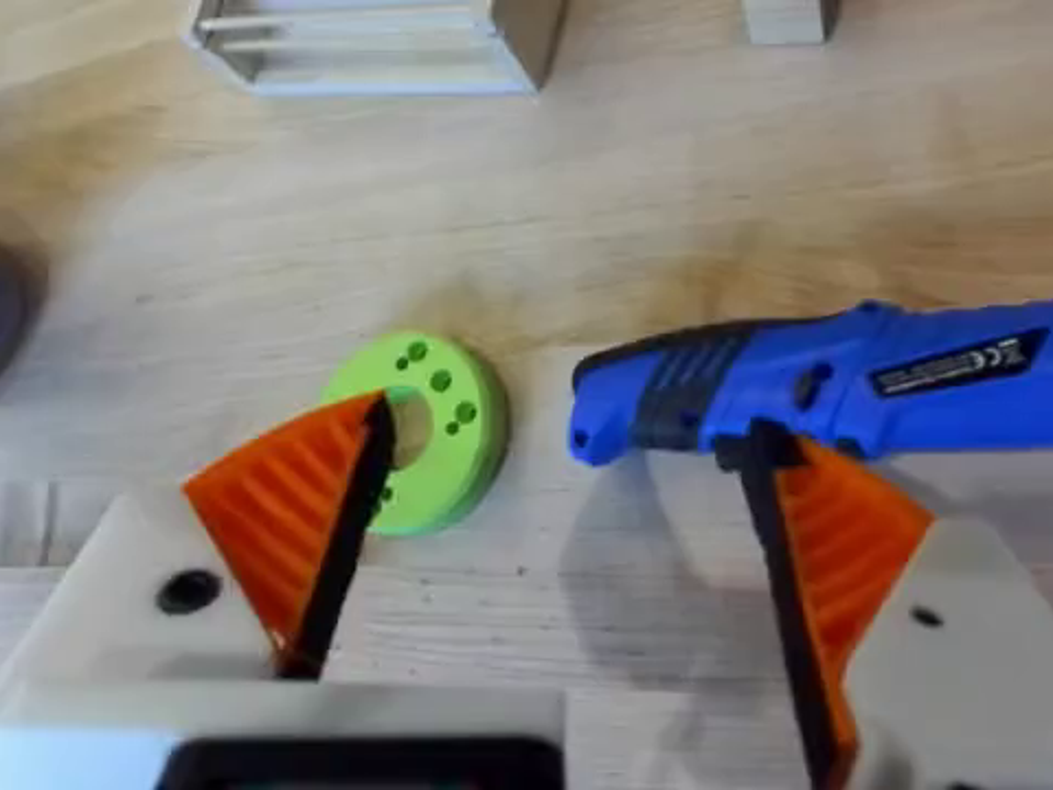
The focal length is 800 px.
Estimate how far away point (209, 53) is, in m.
0.416
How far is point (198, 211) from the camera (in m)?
0.449
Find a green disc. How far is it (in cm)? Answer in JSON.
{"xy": [415, 365], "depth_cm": 34.7}
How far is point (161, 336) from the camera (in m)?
0.436
